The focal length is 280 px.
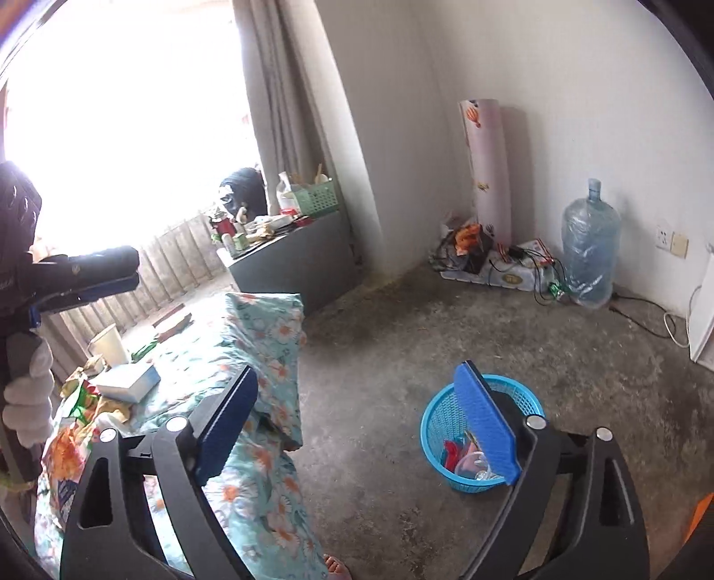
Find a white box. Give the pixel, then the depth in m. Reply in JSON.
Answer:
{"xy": [130, 379], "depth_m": 0.306}

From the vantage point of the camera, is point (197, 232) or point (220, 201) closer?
point (220, 201)

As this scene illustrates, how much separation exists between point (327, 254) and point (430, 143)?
0.79 m

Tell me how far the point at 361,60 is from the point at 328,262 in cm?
97.4

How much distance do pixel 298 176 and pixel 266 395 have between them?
1079 mm

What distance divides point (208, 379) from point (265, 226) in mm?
953

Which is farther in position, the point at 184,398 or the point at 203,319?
the point at 203,319

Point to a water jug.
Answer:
(589, 250)

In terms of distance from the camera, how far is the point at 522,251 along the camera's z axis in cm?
106.1

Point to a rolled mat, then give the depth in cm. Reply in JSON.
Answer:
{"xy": [487, 174], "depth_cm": 101.7}

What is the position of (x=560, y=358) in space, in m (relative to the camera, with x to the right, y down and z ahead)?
(0.684, 0.208, 0.706)

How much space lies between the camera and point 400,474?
0.59 meters

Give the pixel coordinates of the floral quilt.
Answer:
[263,357]

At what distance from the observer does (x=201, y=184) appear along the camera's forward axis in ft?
6.32

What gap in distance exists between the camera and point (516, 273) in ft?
3.32

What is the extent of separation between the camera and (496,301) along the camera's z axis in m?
1.04

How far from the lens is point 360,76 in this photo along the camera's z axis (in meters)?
0.91

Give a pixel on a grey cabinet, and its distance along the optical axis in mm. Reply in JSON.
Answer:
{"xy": [290, 263], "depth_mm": 1163}

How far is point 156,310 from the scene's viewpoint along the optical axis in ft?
6.65

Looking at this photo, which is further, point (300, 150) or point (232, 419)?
point (300, 150)

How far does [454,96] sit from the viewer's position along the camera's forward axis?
1.09 m

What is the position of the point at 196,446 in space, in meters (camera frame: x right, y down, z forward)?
(-0.050, 0.048, 0.067)
